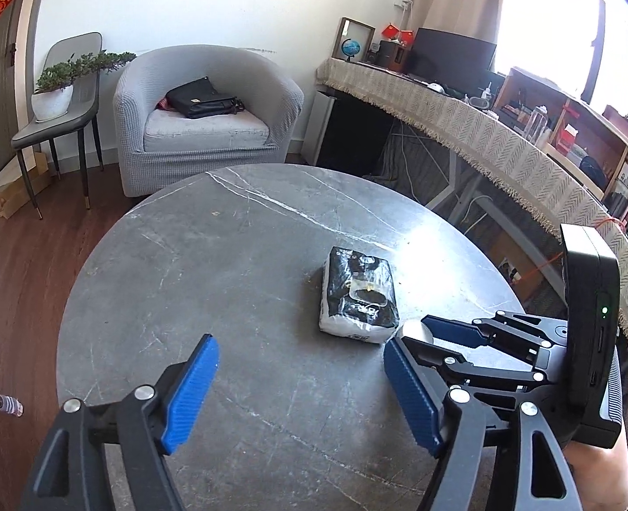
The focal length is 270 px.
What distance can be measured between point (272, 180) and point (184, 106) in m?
0.90

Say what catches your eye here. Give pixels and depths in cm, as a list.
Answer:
- white ridged cap (412, 328): 19.6 cm

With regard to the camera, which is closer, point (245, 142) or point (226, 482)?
point (226, 482)

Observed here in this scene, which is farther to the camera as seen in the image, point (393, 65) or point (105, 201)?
point (393, 65)

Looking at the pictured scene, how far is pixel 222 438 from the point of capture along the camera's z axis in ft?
0.38

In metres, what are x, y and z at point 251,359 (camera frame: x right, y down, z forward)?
(-0.039, 0.066, 0.159)

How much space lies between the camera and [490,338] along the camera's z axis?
16.5cm

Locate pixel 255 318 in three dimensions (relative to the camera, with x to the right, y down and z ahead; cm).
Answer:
(-4.1, 4.4, 18.2)

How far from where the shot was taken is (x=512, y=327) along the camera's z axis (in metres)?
0.16

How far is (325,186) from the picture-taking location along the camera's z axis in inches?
13.84

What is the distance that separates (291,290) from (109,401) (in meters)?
0.15

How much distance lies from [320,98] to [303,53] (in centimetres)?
30.8

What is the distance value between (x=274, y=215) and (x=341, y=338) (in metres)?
0.15

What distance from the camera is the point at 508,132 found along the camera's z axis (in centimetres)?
60.8

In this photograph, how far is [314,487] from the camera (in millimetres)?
108

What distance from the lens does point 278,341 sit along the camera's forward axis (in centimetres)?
17.4

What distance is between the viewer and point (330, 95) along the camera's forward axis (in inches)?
53.69

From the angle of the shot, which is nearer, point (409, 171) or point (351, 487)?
point (351, 487)
